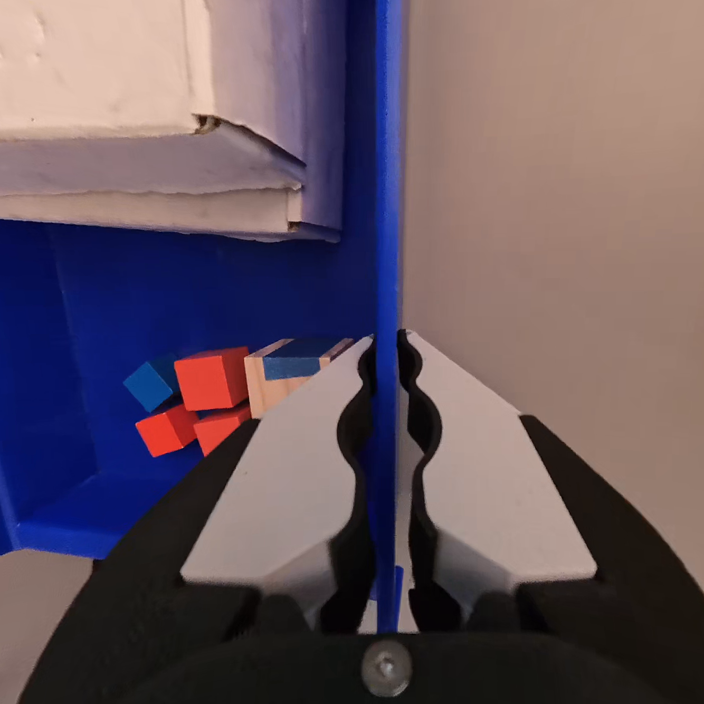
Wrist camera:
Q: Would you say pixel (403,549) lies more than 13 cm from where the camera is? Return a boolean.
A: true
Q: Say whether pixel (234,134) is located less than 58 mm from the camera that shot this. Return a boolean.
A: false
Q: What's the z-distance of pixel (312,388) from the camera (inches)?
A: roughly 4.2 in
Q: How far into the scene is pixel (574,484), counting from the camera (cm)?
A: roughly 7.4 cm
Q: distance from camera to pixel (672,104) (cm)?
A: roughly 15.7 cm
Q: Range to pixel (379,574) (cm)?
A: roughly 13.9 cm
